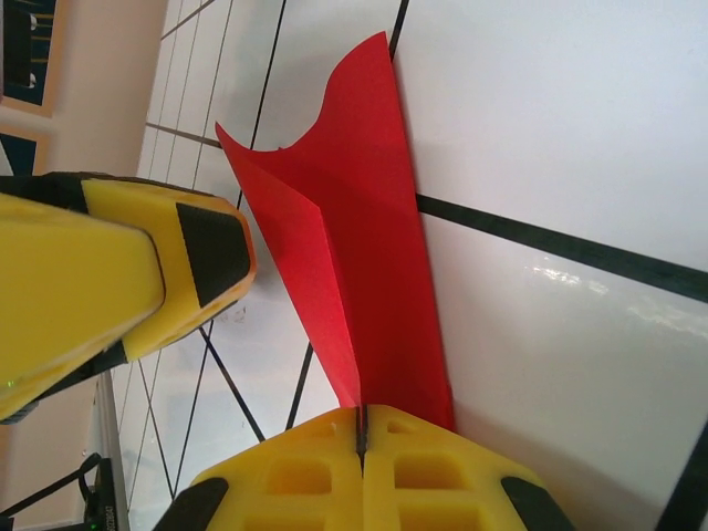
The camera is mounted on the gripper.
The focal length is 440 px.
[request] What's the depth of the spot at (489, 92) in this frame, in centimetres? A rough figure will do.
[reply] Close to 9 cm.
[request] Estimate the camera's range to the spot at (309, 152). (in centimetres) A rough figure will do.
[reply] 15 cm, roughly.
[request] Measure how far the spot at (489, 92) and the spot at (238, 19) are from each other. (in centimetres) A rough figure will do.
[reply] That's roughly 22 cm.
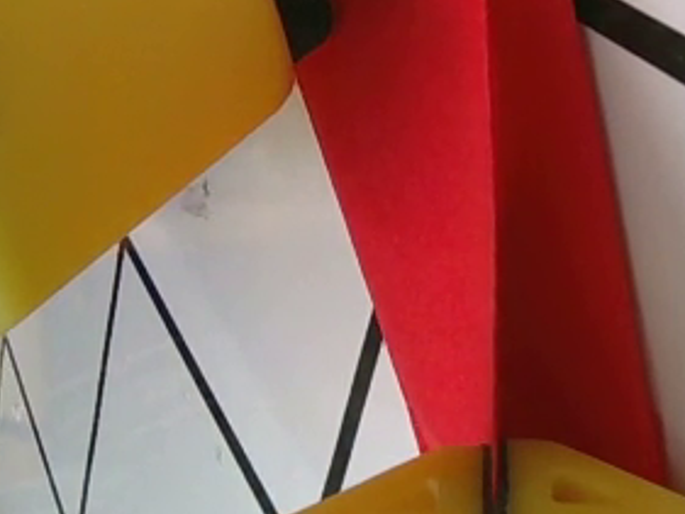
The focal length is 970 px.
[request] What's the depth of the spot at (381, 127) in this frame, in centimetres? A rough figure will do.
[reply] Close to 12 cm.
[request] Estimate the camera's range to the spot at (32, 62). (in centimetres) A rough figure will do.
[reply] 9 cm, roughly.
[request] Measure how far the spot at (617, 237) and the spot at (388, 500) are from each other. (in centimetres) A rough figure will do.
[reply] That's roughly 3 cm.
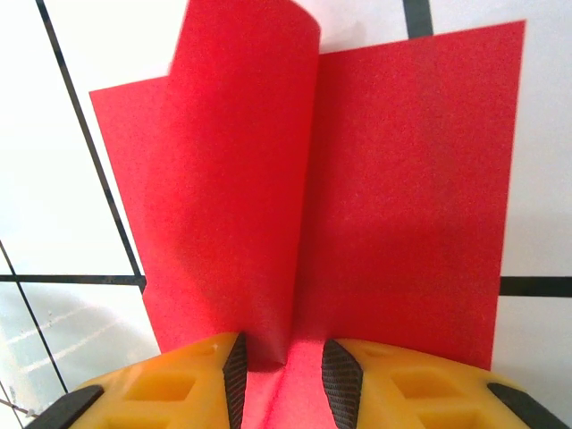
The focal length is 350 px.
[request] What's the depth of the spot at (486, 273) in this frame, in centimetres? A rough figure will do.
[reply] Close to 7 cm.
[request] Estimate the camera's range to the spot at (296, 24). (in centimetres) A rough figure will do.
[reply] 7 cm, roughly.
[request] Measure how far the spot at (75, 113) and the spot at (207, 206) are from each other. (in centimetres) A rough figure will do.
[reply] That's roughly 6 cm.
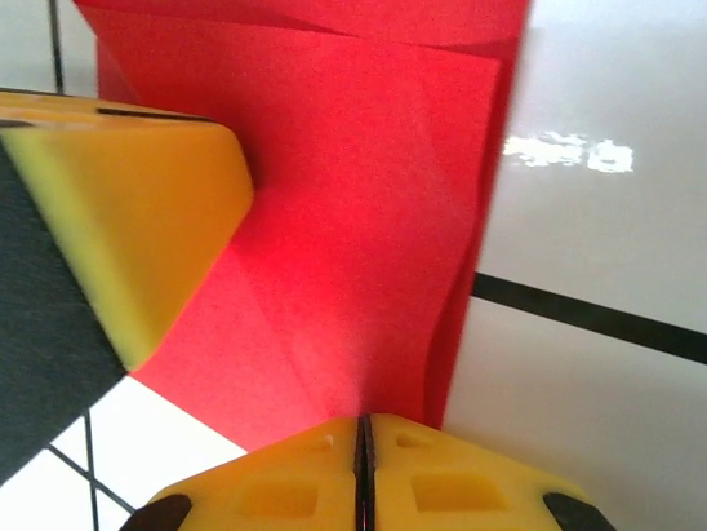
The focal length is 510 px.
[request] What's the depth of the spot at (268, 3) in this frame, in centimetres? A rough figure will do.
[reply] Close to 9 cm.
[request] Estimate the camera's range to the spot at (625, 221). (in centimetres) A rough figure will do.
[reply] 7 cm, roughly.
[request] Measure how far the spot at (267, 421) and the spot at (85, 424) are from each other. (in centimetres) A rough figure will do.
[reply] That's roughly 8 cm.
